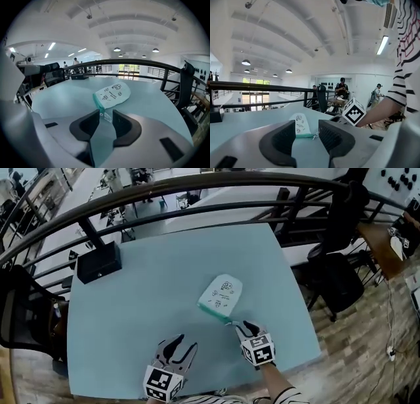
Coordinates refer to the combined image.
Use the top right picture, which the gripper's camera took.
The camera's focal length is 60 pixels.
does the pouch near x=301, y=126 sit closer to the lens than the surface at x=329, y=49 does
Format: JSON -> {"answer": true}
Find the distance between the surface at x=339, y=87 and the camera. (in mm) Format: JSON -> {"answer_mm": 2518}
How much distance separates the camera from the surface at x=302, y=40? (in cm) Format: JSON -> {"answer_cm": 336.3}
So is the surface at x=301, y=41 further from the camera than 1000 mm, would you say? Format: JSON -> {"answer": true}
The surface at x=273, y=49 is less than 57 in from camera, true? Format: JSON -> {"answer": false}
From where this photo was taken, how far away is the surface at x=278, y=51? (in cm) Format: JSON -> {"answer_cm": 384.8}
